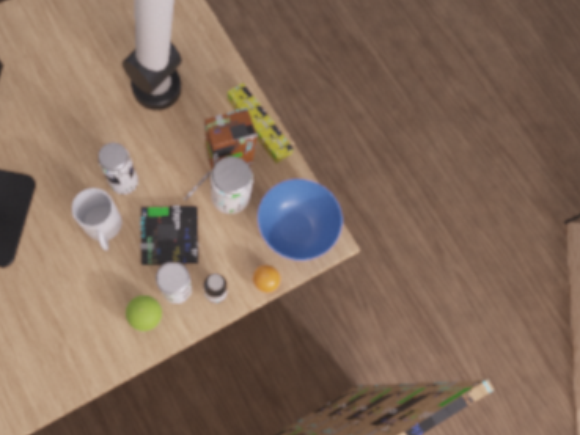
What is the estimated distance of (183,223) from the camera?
122.5 cm

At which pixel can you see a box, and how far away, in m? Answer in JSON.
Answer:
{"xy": [170, 234], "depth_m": 1.214}

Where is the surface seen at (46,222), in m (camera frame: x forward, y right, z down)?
(1.207, -0.542, 0.010)

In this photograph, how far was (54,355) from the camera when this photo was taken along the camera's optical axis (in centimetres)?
112.4

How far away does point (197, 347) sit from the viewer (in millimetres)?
1921

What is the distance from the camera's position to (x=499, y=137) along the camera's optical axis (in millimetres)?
2324

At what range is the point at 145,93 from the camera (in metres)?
1.293

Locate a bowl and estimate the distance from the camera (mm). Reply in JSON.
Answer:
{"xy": [299, 220], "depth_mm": 1280}

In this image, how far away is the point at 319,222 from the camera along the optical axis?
4.189ft

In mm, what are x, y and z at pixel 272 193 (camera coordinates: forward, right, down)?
(1237, -40, -51)

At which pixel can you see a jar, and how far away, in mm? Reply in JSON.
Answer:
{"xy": [118, 168], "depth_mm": 1117}

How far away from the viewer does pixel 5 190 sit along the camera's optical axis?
3.957 ft

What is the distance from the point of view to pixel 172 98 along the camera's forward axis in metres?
1.300
